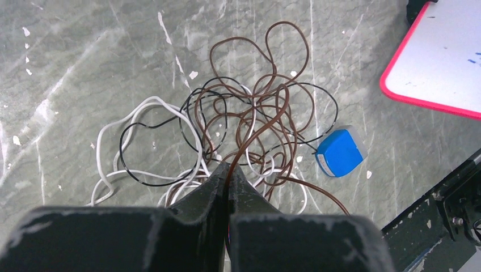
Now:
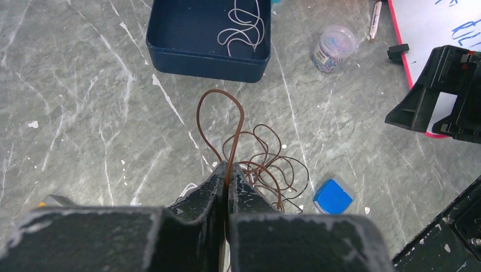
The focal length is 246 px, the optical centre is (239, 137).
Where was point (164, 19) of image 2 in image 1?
out of view
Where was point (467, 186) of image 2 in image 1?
[459, 164]
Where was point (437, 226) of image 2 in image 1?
[426, 201]
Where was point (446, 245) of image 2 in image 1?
[429, 221]
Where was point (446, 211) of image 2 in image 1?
[436, 186]
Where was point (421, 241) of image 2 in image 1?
[410, 214]
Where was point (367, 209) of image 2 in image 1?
[369, 173]
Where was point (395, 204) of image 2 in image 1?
[396, 172]
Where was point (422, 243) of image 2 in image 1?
[410, 217]
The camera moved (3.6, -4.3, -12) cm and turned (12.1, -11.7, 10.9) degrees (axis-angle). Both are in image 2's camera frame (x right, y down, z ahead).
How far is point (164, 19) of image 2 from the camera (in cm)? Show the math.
In image 1: out of view, so can't triangulate
Depth ≈ 42.1 cm
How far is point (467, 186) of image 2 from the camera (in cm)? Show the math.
In image 1: (459, 164)
Lens distortion: small
Corrected for the turn = (459, 164) rotated by (-12.1, 11.7, -10.9) degrees = (589, 171)
Shift in x = 589 - 467 = 122 px
Pixels from centre = 589 - 239 = 350 px
Depth = (focal length · move right - pixels from centre · move ahead) / shift = (246 · 3.6 - 350 · (-12)) / 122 = (885.6 - (-4200)) / 122 = 5085.6 / 122 = 41.7 cm
